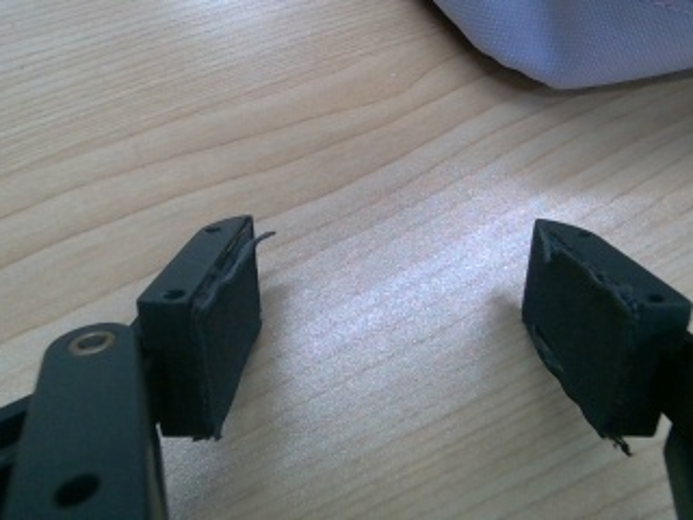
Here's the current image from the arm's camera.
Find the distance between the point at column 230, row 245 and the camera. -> 8.2 centimetres
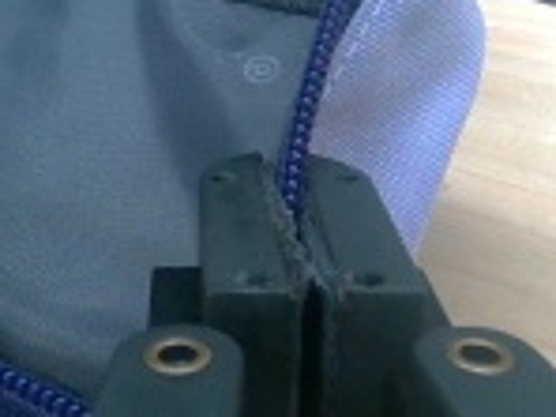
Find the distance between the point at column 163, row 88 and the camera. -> 14.8 centimetres
